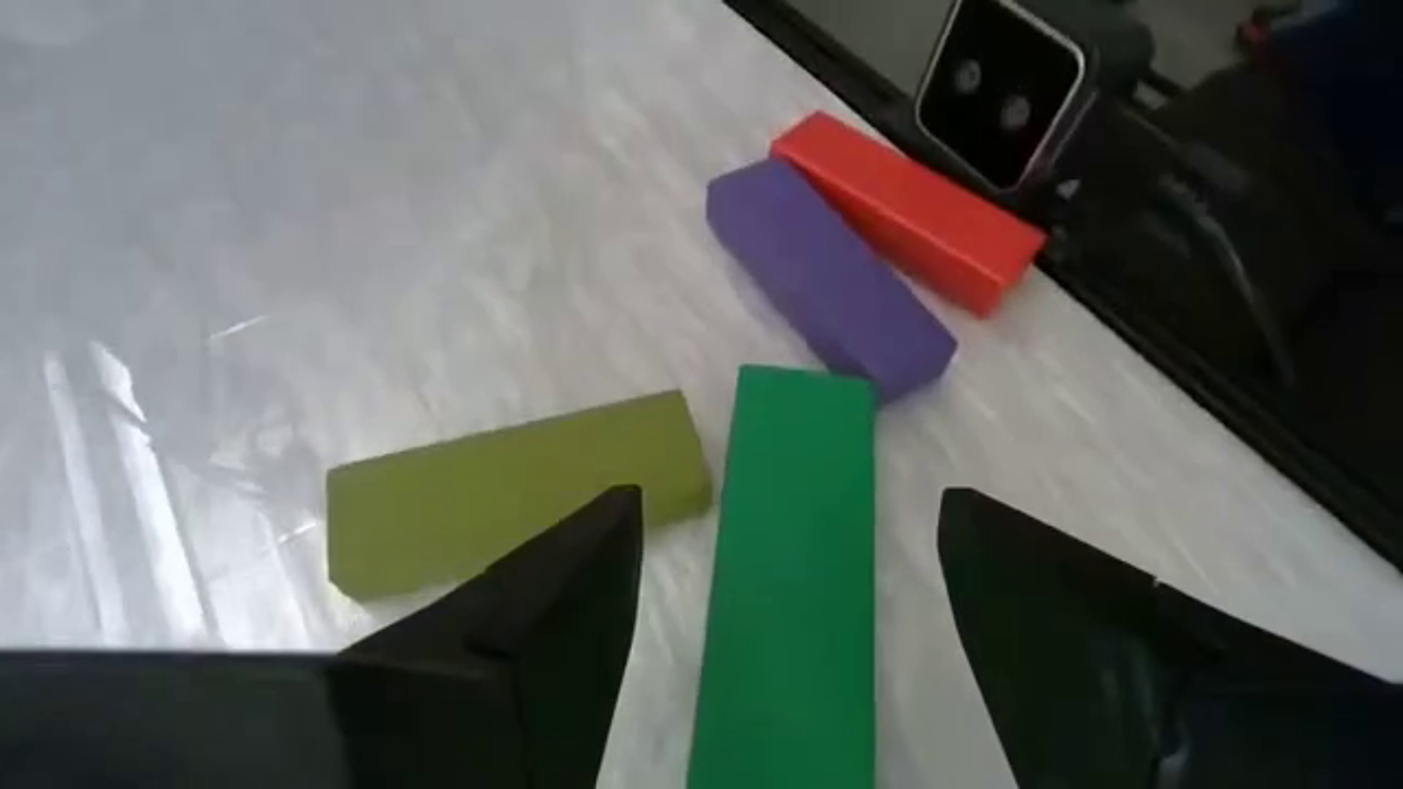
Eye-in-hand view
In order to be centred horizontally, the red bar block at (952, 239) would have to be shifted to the left.
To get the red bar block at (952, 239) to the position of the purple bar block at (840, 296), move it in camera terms 30 millimetres to the left, 16 millimetres down and 10 millimetres back.
